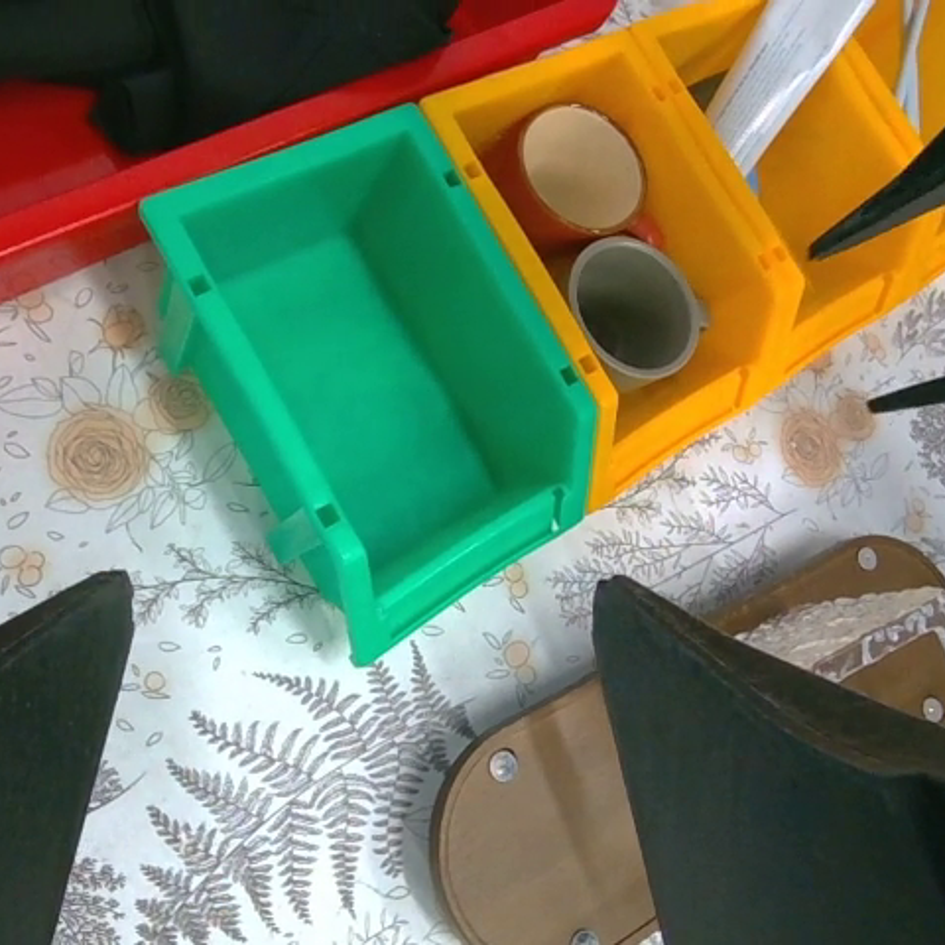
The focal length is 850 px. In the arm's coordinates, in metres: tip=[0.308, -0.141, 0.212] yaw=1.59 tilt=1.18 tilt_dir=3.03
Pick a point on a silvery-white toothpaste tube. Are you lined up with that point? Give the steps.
Silvery-white toothpaste tube: pixel (788, 60)
Spot straight below the gripper: (214, 665)
Gap right in the picture: about 0.249 m
Gap up in the picture: about 0.288 m
Picture right, in the arm's axes = (cos(yaw), sin(yaw)) = (cos(1.59), sin(1.59)) = (-0.019, 1.000)
Picture up, in the arm's axes = (-sin(yaw), cos(yaw)) = (-1.000, -0.019)
Move = gap right * picture right + gap up * picture up = 0.249 * (-0.019, 1.000) + 0.288 * (-1.000, -0.019) = (-0.293, 0.244) m
Goal = tip + move = (0.308, -0.141) + (-0.293, 0.244) = (0.015, 0.103) m
Distance to move = sqrt((-0.293)^2 + 0.244^2) = 0.381 m
Lined up (within 0.02 m)? 0.381 >= 0.02, so no
